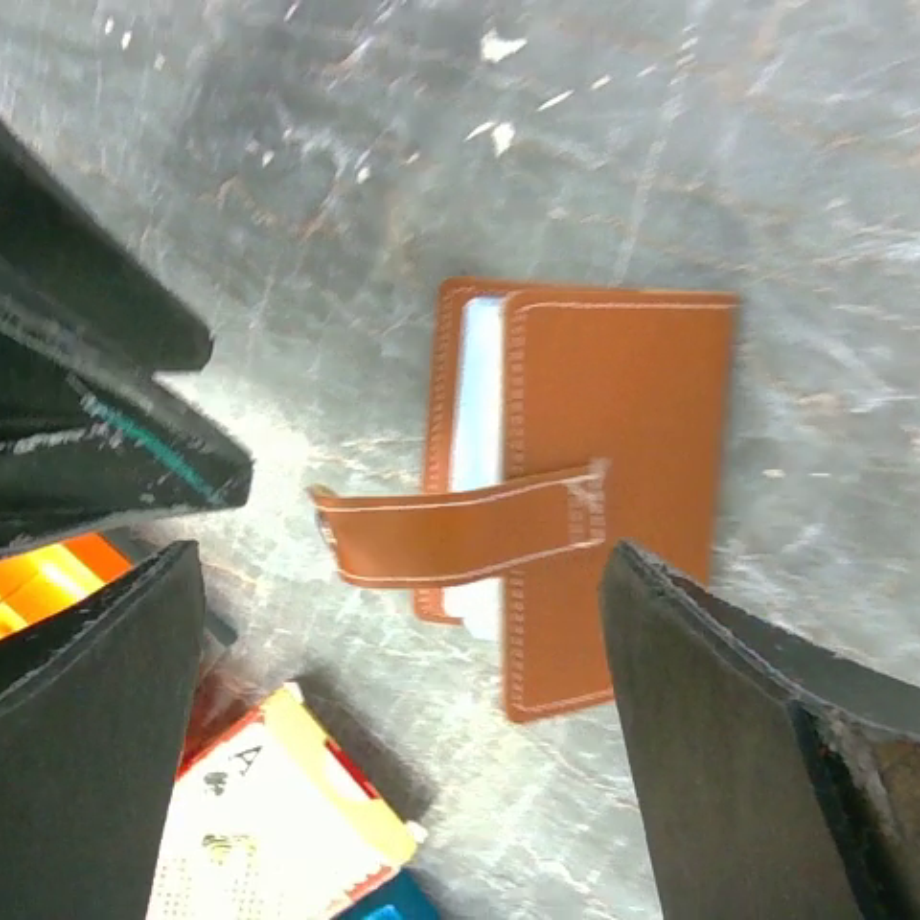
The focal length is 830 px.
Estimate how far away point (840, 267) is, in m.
0.222
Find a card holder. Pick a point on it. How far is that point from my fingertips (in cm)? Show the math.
Where the fingertips would meet: pixel (400, 556), depth ≈ 15.0 cm
Card holder: pixel (579, 372), depth ≈ 19.6 cm
Forward = object depth - fingertip depth = 19.6 - 15.0 = 4.6 cm
Right of the fingertips ≈ 4.2 cm
Down from the fingertips ≈ -3.8 cm
Total distance = √(forward² + right² + down²) = √(4.6² + 4.2² + (-3.8)²) = 7.3 cm
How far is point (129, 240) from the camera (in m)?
0.267
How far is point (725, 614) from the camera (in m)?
0.106
